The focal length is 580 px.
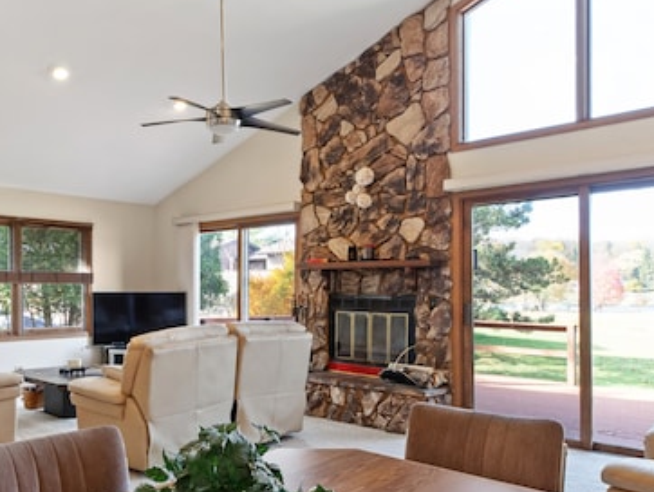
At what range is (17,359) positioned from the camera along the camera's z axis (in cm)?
658

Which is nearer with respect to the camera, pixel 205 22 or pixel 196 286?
pixel 205 22

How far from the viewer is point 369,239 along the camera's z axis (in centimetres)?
628

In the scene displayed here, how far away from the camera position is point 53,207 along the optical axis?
7187 mm

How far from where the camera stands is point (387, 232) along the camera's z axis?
6165mm

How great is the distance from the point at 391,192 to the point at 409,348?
158 cm

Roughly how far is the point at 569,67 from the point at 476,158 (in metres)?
0.98

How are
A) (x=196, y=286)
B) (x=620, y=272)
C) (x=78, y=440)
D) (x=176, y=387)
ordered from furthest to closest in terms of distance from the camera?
(x=196, y=286) > (x=620, y=272) > (x=176, y=387) > (x=78, y=440)

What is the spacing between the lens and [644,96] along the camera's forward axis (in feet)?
16.4

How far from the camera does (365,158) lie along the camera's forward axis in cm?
641

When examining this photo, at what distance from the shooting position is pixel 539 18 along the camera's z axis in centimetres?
563

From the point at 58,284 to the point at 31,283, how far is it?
1.26ft

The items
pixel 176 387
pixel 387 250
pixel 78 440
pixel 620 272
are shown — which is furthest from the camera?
pixel 387 250

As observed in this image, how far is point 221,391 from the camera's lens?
425 cm

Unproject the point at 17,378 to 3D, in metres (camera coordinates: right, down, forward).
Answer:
(-2.38, 1.02, 4.10)

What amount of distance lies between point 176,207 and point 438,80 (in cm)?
404

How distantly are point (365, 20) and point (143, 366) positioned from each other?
407 centimetres

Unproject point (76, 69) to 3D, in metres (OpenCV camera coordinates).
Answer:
(-2.35, -1.65, 5.31)

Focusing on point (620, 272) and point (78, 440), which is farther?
point (620, 272)

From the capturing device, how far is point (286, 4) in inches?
208

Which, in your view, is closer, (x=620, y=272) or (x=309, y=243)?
(x=620, y=272)

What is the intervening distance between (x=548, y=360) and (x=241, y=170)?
13.9ft

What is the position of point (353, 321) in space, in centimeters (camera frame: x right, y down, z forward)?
(26, 82, 637)
